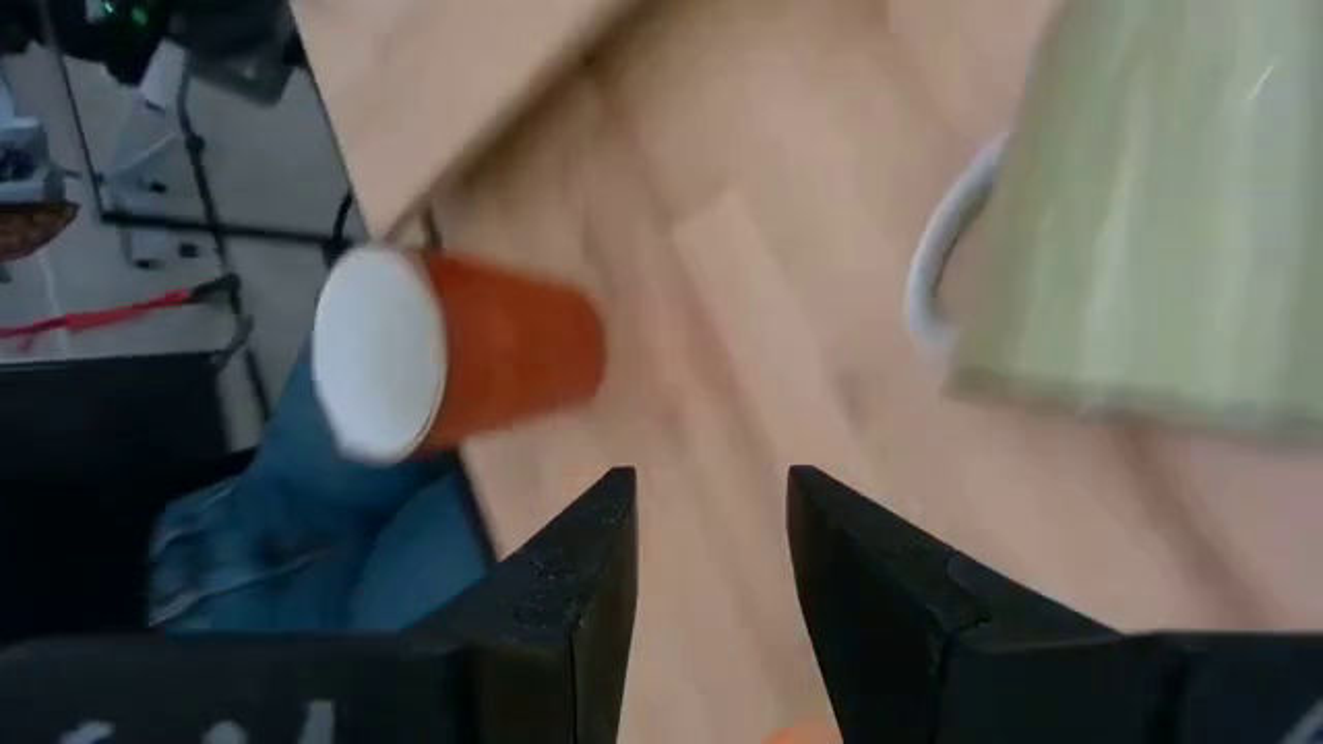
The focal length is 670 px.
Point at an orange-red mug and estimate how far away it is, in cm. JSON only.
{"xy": [486, 356], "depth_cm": 27.9}
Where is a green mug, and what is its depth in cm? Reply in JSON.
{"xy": [1158, 228], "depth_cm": 16.3}
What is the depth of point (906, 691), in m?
0.066
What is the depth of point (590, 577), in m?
0.070
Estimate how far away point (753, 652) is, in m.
0.319
